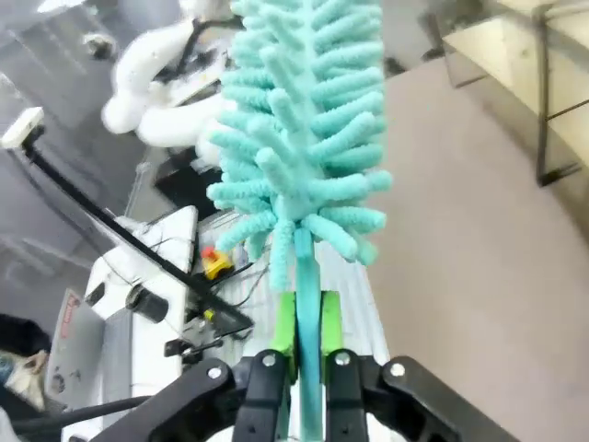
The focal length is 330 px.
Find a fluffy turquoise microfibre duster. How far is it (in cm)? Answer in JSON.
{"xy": [301, 149], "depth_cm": 11.1}
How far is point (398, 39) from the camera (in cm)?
281.9
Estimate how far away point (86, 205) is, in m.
0.398
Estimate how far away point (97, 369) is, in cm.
84.2
